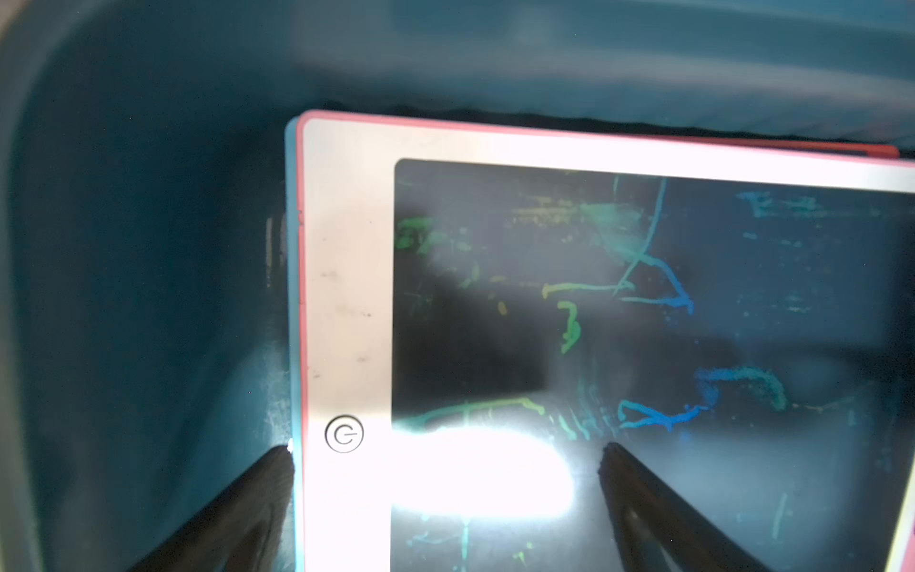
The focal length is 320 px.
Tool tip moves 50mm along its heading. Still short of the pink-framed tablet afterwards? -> nope
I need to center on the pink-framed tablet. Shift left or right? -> right
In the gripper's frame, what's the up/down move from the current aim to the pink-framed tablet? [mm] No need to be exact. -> up by 35mm
